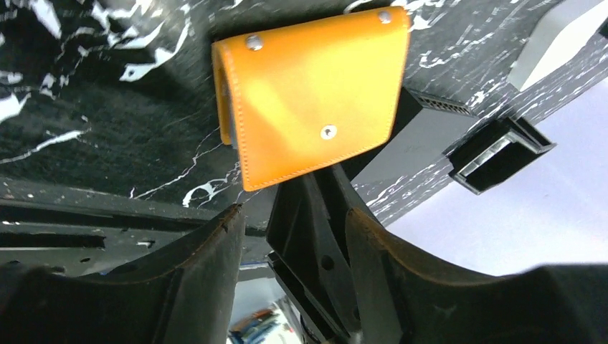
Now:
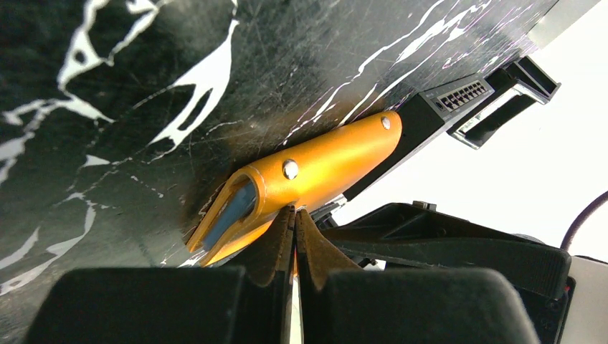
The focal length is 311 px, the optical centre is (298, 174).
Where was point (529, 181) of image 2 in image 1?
[538, 245]
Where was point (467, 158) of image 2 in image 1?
[475, 217]
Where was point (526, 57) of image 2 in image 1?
[523, 119]
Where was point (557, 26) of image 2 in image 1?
[526, 68]
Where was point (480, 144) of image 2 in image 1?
[481, 190]
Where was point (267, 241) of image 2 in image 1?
on the gripper
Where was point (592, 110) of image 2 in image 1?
[596, 180]
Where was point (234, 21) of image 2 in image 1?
out of view
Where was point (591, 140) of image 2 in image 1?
[599, 209]
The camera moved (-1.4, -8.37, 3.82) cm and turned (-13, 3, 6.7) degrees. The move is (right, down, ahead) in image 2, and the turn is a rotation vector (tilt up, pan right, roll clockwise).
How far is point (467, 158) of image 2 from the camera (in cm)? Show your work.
Same point in image 1: (475, 217)
Lens distortion: small
With the camera's turn undone = (475, 217) rotated by (13, -3, -6.7) degrees = (454, 127)
Parallax in y = 127 - 158 = -31 px
Pixels from centre = 127 - 174 = -47 px
Depth = (focal length × move down - pixels from centre × move ahead) / parallax = (311 × (-8.37) - (-47) × 3.82) / (-31) = (-2603.07 - (-179.54)) / (-31) = -2423.53 / (-31) = 78.2 cm
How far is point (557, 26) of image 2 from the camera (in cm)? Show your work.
Same point in image 1: (526, 68)
Lens distortion: small
With the camera's turn undone = (526, 68) rotated by (13, -3, -6.7) degrees = (508, -42)
Parallax in y = -42 - 26 = -68 px
Pixels from centre = -42 - 174 = -216 px
Depth = (focal length × move down - pixels from centre × move ahead) / parallax = (311 × (-8.37) - (-216) × 3.82) / (-68) = (-2603.07 - (-825.12)) / (-68) = -1777.95 / (-68) = 26.1 cm
